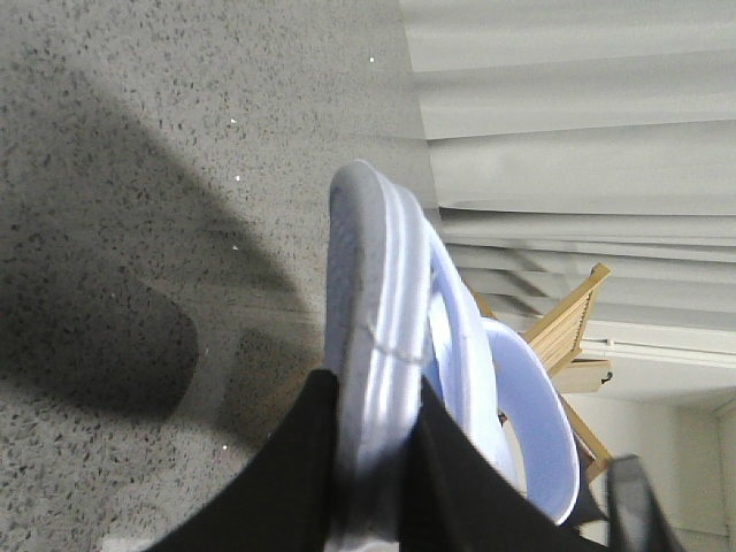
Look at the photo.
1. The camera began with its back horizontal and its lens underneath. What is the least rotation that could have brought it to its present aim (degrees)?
75
